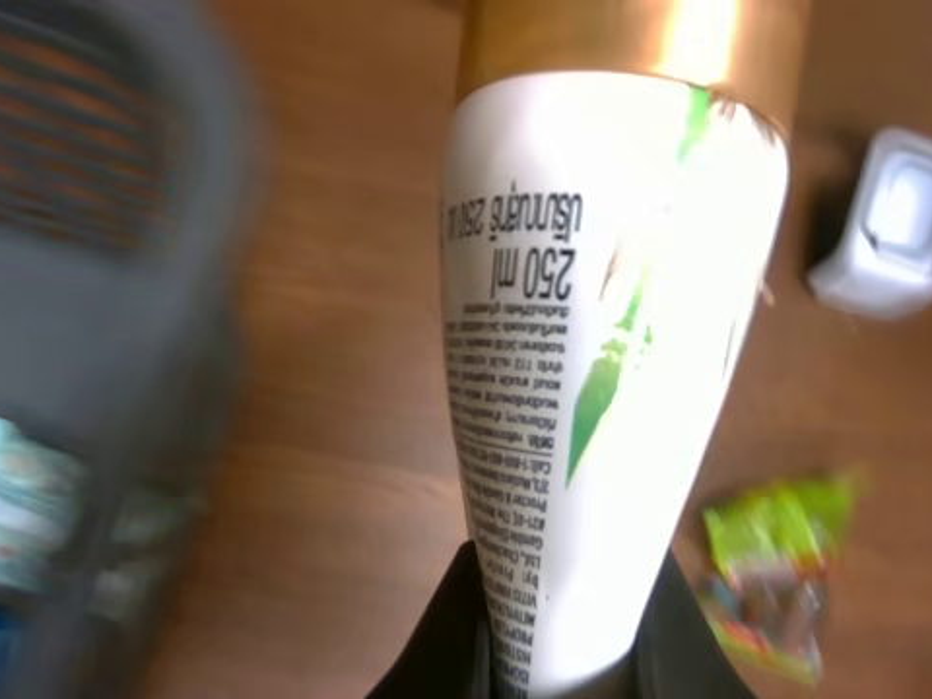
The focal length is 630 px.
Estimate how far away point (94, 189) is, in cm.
42.5
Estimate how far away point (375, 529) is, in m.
0.432
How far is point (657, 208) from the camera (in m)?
0.069
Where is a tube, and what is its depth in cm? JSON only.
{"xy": [616, 158], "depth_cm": 6.9}
